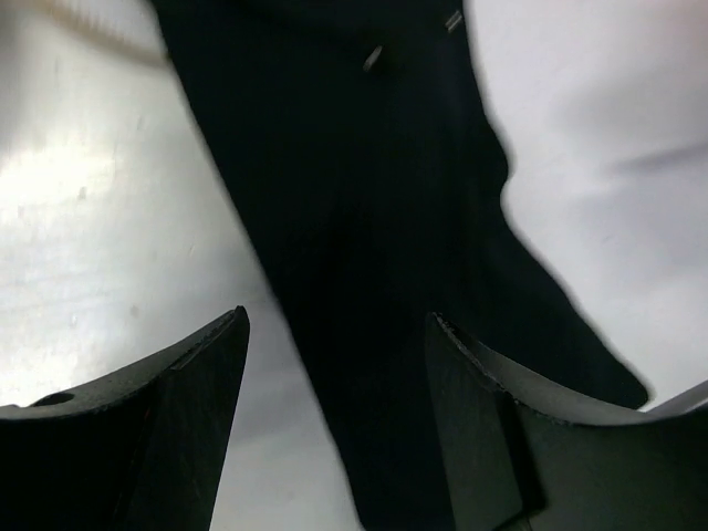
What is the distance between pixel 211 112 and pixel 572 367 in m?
0.26

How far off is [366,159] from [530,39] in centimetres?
13.0

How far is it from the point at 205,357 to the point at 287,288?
10.2 centimetres

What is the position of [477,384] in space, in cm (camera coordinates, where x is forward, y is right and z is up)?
(8.7, 2.5, -2.3)

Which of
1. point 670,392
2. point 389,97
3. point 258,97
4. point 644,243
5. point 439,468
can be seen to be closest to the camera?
point 258,97

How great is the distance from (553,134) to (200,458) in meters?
0.26

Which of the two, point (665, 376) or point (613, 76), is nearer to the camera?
point (613, 76)

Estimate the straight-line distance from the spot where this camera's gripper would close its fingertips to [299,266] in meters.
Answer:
0.07

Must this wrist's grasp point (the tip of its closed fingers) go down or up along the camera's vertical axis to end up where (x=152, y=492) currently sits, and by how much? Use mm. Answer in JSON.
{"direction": "down", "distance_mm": 24}

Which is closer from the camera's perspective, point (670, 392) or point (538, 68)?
point (538, 68)

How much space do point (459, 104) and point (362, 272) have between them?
0.11 metres

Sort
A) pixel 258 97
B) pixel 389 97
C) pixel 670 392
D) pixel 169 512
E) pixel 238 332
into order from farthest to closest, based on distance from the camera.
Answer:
pixel 670 392 > pixel 389 97 > pixel 258 97 > pixel 238 332 > pixel 169 512

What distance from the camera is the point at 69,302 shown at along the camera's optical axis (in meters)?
0.17

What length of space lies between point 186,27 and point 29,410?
0.17 meters

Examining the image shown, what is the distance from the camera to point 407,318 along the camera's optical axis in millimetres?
234

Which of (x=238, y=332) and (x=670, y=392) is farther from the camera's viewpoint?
(x=670, y=392)

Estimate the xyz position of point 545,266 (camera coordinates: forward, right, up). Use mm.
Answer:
(269, 121, 1)

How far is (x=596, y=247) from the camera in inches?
11.25

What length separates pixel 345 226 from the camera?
0.709 feet

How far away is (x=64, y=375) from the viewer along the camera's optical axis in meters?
0.17

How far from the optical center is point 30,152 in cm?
16.5

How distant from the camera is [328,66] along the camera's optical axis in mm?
206

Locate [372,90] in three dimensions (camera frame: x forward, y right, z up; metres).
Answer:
(0.216, 0.010, 0.089)

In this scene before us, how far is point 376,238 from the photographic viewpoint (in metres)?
0.22

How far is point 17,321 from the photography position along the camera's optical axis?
0.549 feet

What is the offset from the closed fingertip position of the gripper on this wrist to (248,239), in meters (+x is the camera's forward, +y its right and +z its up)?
(0.049, -0.042, 0.031)

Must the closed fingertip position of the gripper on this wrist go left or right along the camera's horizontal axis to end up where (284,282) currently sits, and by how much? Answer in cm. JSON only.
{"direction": "left", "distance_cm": 2.6}
